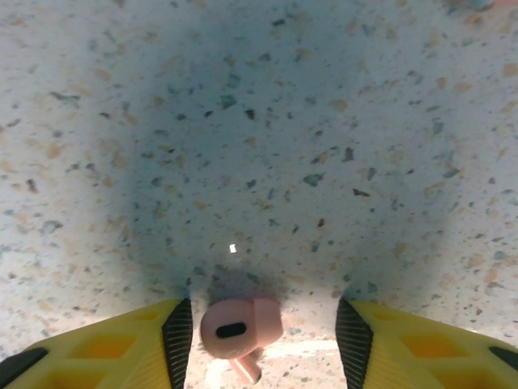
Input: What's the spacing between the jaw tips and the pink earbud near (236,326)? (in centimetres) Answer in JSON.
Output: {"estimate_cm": 1.1}
